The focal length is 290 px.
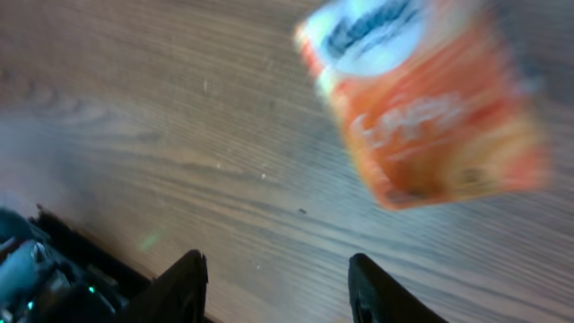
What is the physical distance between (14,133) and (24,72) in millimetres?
110

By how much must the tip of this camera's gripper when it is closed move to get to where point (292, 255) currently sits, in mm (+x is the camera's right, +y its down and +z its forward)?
(6, 27, 95)

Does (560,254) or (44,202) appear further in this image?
(44,202)

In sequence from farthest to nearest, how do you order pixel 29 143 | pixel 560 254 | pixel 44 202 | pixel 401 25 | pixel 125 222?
pixel 44 202 > pixel 29 143 > pixel 125 222 > pixel 560 254 > pixel 401 25

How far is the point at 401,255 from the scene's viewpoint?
150 mm

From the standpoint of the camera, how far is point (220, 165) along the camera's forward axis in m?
0.183

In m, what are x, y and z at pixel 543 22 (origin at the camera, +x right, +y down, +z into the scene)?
(0.078, -0.041, 0.087)

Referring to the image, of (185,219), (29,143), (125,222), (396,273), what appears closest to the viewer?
(396,273)

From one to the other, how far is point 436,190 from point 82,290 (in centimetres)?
37.1

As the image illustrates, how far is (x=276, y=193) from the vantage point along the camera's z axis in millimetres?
171

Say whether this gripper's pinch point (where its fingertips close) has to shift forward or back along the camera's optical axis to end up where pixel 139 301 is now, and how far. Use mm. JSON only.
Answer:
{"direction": "back", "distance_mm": 32}

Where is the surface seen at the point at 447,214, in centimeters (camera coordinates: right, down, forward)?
(7.2, 2.4, 12.9)

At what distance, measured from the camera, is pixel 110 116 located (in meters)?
0.213

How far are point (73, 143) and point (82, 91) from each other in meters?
0.068

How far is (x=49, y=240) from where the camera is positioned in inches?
14.02

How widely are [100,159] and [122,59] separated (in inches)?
4.34

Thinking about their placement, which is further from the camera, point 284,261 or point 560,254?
point 284,261

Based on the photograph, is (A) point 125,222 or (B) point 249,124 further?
(A) point 125,222

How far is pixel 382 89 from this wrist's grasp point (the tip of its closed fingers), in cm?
6.4

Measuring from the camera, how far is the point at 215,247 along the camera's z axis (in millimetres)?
229

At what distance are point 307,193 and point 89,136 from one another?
0.197 m

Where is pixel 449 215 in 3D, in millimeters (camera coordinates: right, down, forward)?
(73, 25, 128)

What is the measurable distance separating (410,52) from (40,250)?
1.494 ft

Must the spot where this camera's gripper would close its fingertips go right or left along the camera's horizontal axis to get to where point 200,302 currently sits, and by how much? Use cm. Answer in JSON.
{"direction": "left", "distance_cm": 2.5}

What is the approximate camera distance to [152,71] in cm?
17.2

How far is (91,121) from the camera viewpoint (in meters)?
0.229

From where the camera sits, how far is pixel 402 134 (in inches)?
3.61
